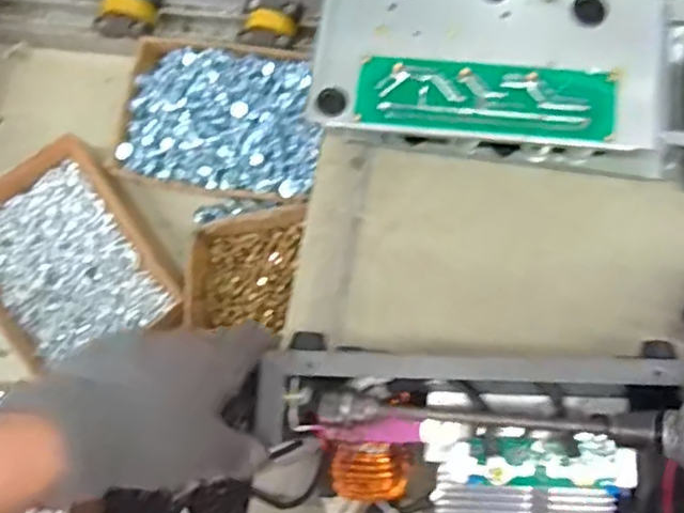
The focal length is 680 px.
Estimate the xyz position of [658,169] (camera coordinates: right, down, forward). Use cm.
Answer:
(27.1, -7.5, 53.7)

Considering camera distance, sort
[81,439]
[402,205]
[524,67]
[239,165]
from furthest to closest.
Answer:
[239,165] > [402,205] > [524,67] > [81,439]

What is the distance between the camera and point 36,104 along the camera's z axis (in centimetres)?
80.4

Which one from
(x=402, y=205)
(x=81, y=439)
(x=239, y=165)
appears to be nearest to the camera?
(x=81, y=439)

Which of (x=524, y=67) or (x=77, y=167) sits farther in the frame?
(x=77, y=167)

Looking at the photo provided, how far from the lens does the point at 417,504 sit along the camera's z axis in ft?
1.652

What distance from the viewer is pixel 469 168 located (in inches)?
22.85

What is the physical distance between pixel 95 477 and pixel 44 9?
0.608 metres

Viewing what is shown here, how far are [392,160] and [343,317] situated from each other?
0.143 meters

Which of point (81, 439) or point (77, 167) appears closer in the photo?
point (81, 439)

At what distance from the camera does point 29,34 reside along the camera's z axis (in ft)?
2.634

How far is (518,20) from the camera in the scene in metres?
0.544

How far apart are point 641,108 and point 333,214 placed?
277 millimetres

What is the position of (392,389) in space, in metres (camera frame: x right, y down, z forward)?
(0.037, 0.086, 0.451)

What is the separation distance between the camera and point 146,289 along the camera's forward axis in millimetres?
698

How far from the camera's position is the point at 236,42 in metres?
0.711

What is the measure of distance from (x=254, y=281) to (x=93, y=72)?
1.011ft

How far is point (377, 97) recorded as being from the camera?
55.6cm

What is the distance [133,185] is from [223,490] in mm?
302

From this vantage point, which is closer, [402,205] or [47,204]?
[402,205]

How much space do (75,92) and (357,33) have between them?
37.2cm

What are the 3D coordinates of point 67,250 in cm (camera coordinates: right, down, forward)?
(-25.3, -0.8, 72.9)

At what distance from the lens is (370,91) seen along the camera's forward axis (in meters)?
0.558
